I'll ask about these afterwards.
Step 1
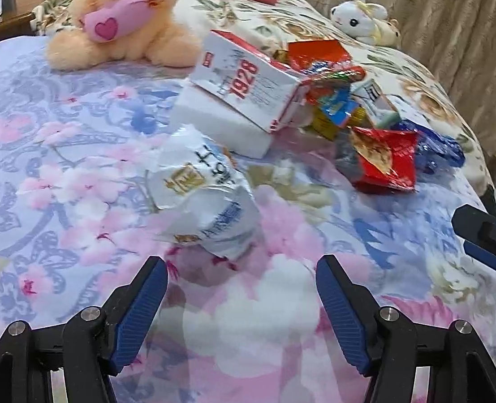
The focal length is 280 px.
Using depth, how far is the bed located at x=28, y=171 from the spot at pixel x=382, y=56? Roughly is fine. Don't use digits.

seventy-six centimetres

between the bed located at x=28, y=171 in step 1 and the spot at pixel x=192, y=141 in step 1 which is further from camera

the bed located at x=28, y=171 in step 1

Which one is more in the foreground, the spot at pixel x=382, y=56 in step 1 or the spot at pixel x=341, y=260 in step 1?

the spot at pixel x=341, y=260 in step 1

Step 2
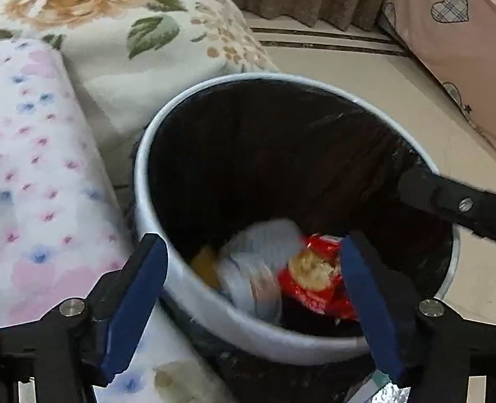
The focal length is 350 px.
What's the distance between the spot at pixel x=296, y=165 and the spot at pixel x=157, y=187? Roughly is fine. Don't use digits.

fourteen centimetres

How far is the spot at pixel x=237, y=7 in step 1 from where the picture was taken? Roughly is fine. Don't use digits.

fifty-seven centimetres

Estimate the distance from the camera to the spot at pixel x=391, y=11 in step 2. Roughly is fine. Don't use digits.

one hundred fifty-three centimetres

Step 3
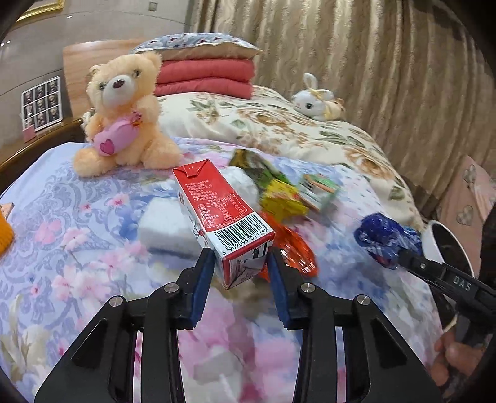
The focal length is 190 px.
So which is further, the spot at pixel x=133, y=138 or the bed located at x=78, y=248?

the spot at pixel x=133, y=138

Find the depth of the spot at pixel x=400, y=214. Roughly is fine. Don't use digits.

thirty-eight centimetres

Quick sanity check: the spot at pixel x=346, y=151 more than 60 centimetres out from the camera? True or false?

false

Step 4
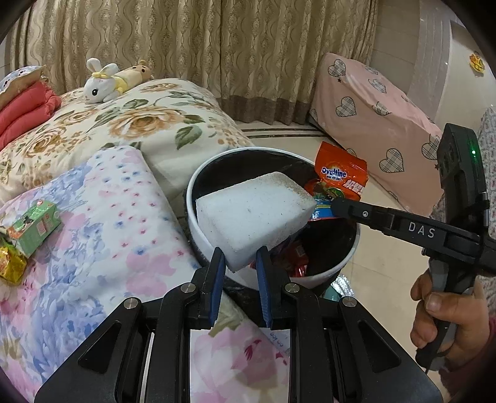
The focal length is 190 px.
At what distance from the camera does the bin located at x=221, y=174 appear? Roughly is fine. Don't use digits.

twenty-six centimetres

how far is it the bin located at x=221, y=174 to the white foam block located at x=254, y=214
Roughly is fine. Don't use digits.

fifteen centimetres

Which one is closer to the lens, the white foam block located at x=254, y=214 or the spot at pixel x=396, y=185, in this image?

the white foam block located at x=254, y=214

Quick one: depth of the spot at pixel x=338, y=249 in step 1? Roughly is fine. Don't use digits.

eighteen centimetres

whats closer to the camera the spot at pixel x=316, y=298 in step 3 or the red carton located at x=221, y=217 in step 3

the spot at pixel x=316, y=298 in step 3

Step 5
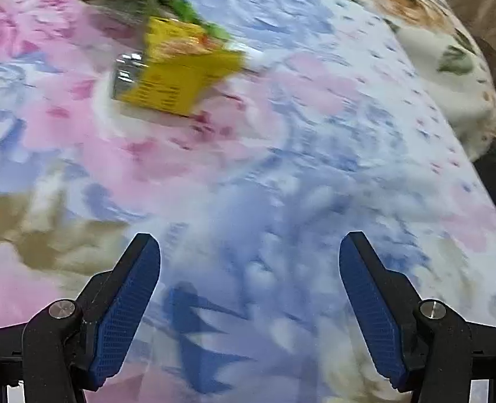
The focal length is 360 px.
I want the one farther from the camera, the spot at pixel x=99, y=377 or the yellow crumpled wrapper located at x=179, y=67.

the yellow crumpled wrapper located at x=179, y=67

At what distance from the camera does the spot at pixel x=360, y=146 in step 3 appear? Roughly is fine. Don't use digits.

fifty centimetres

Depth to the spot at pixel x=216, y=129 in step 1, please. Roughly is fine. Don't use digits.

twenty centimetres

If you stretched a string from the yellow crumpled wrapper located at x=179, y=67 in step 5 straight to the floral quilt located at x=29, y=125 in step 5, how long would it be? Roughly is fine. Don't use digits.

nine centimetres

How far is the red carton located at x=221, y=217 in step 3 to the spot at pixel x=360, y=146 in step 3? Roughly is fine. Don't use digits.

fifty-nine centimetres

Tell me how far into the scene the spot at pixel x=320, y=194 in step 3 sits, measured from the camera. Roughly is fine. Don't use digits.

twenty-three centimetres

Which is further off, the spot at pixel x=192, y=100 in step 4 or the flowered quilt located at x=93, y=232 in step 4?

the spot at pixel x=192, y=100 in step 4

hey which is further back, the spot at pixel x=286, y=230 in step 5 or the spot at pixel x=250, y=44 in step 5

the spot at pixel x=250, y=44 in step 5

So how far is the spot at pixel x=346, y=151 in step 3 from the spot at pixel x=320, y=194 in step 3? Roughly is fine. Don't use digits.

thirty-three centimetres

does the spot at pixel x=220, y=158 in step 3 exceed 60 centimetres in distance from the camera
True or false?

false

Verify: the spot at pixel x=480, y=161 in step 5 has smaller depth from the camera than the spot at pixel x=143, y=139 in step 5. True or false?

false

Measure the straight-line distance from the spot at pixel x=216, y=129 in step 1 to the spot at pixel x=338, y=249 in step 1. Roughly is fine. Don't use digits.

twelve centimetres

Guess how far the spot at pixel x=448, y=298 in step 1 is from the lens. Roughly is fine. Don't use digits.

sixteen centimetres

